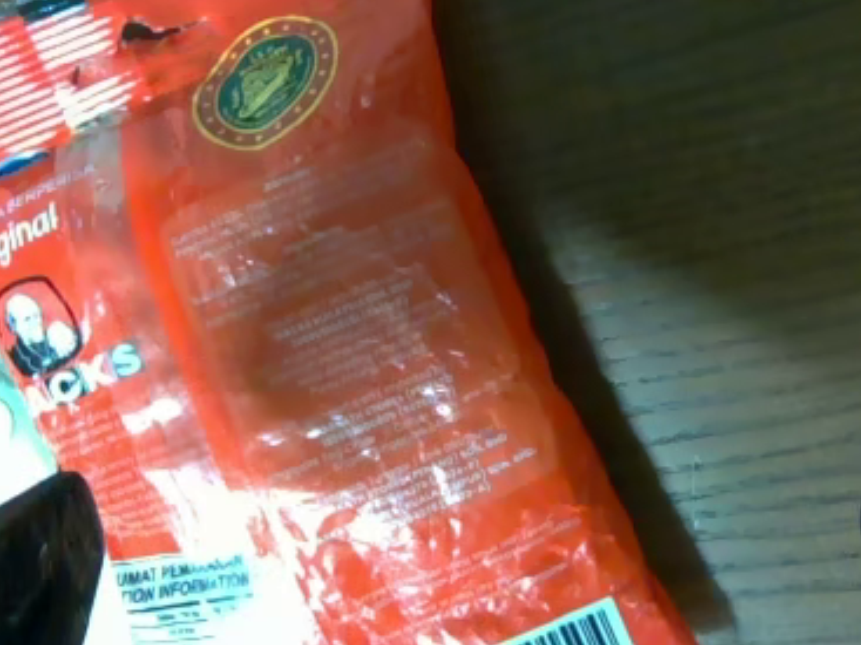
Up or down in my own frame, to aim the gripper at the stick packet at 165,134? up
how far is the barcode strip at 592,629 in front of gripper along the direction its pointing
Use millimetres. roughly 14 mm
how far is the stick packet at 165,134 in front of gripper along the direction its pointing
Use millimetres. roughly 55 mm
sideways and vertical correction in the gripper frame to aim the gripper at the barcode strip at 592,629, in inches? right by 0.8 in, down by 1.4 in
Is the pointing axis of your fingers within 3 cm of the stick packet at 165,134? no
